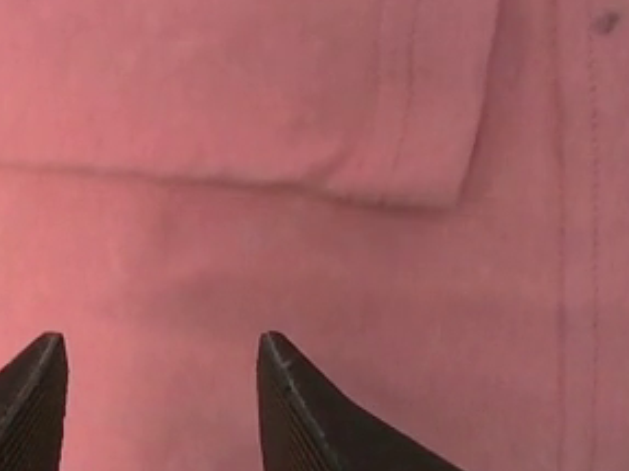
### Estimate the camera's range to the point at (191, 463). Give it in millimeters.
Somewhere near 203 mm.

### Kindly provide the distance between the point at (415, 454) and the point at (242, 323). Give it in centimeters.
I get 10.0 cm.

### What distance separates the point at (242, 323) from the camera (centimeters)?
The depth is 19.2 cm.

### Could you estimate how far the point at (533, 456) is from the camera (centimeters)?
The point at (533, 456) sits about 18.4 cm away.

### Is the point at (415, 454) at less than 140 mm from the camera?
Yes

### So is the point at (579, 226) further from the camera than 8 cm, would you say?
Yes

